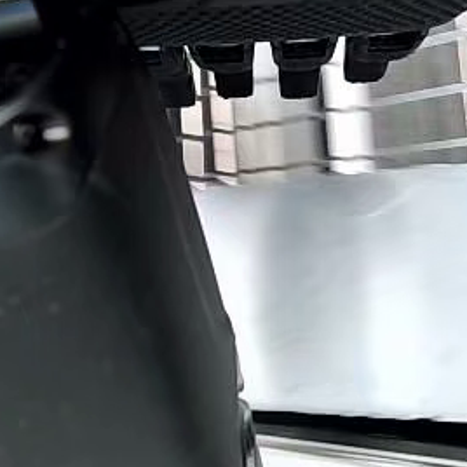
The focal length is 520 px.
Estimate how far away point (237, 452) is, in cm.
8.3
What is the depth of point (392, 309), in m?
0.15
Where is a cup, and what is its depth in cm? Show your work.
Pixel: (399, 291)
Endpoints: (382, 169), (401, 419)
Apparent span = sqrt((401 - 382)^2 + (419 - 169)^2) = 251 px
Actual span ≈ 7.3 cm
Distance from the camera = focal length * actual span / apparent span = 520 * 7.3 / 251 = 15.1 cm
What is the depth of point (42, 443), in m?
0.06
